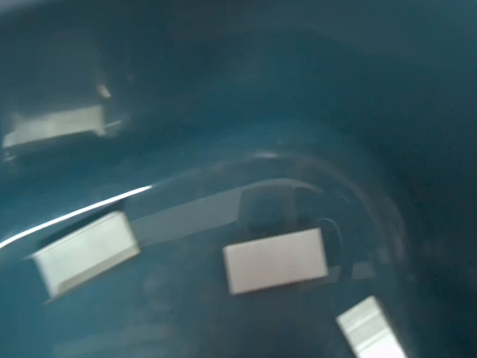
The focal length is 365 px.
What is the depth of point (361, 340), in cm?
10.0
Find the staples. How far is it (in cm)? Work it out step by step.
Position in the image: (273, 261)
Edge pixels: (226, 271), (324, 251)
Apparent size = √((324 - 226)² + (271 - 251)²) = 100 px
True size ≈ 2.7 cm
Depth = focal length × true size / apparent size = 365 × 2.7 / 100 = 9.9 cm
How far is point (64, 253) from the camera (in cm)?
9.9
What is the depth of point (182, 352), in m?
0.099
